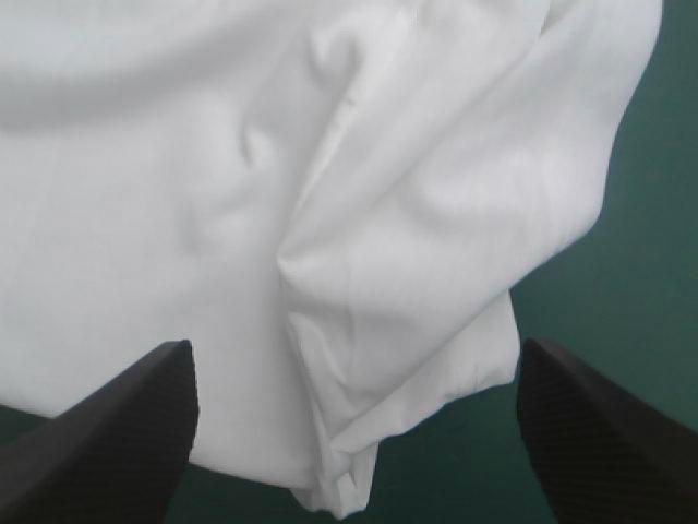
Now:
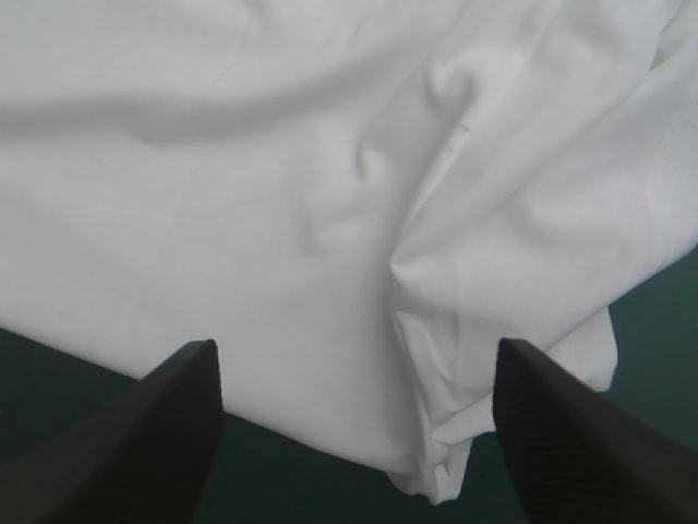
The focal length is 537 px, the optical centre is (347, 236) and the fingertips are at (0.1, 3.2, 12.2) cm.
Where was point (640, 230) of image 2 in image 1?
[536, 210]
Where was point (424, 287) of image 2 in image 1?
[314, 283]
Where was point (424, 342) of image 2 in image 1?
[318, 344]
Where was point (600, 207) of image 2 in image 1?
[495, 188]
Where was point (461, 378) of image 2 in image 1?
[358, 380]
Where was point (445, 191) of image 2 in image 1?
[333, 174]
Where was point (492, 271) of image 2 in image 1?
[386, 261]
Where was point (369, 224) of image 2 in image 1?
[259, 215]
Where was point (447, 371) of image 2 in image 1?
[343, 374]
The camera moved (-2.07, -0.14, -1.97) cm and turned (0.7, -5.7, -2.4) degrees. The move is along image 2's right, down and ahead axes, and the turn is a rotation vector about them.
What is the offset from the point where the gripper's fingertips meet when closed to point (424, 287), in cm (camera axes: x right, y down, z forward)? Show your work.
In image 1: (314, 283)
Lens distortion: small
Corrected for the turn = (314, 283) rotated by (-0.7, 5.7, 2.4) degrees = (365, 289)
Disparity in x = 365 - 424 = -59 px
Pixels from centre = 365 - 347 = 18 px
Depth = (focal length * move right - pixels from centre * move ahead) / disparity = (537 * (-2.07) - 18 * (-1.97)) / (-59) = (-1111.59 - (-35.46)) / (-59) = -1076.13 / (-59) = 18.2 cm
Right of the camera = (x - centre x) * depth / focal length = (424 - 347) * 18.2 / 537 = 2.6 cm
Down from the camera = (y - centre y) * depth / focal length = (287 - 236) * 18.2 / 537 = 1.7 cm
Offset = (right, down, depth) - fingertips = (2.6, 1.7, 18.2) - (0.1, 3.2, 12.2) = (2.5, -1.5, 6.0) cm
Would closing now pinch that exact spot? no
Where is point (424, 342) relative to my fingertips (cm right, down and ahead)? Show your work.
In image 1: (318, 344)
Lens distortion: small
Corrected for the turn = (318, 344) rotated by (-0.7, 5.7, 2.4) degrees = (367, 351)
Disparity in x = 367 - 424 = -57 px
Pixels from centre = 367 - 347 = 20 px
Depth = (focal length * move right - pixels from centre * move ahead) / disparity = (537 * (-2.07) - 20 * (-1.97)) / (-57) = (-1111.59 - (-39.4)) / (-57) = -1072.19 / (-57) = 18.8 cm
Right of the camera = (x - centre x) * depth / focal length = (424 - 347) * 18.8 / 537 = 2.7 cm
Down from the camera = (y - centre y) * depth / focal length = (342 - 236) * 18.8 / 537 = 3.7 cm
Offset = (right, down, depth) - fingertips = (2.7, 3.7, 18.8) - (0.1, 3.2, 12.2) = (2.6, 0.5, 6.6) cm
Would closing now pinch that exact spot? no
